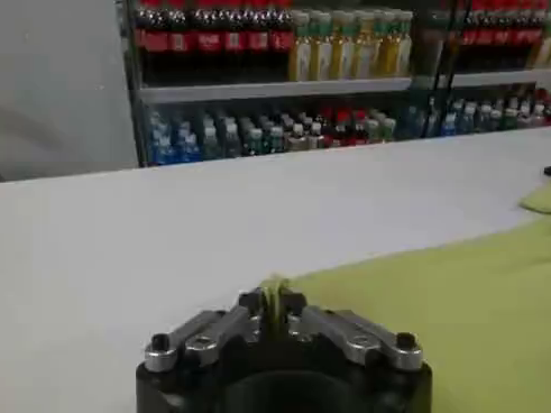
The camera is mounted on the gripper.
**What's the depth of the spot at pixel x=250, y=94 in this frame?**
110.2cm

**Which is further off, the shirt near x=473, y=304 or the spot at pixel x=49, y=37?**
the spot at pixel x=49, y=37

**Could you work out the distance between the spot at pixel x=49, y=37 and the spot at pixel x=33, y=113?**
31.3cm

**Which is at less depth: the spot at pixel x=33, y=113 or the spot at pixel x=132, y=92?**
the spot at pixel x=132, y=92

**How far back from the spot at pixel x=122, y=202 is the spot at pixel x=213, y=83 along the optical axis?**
73.6cm

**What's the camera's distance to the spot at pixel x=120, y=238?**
27.3cm

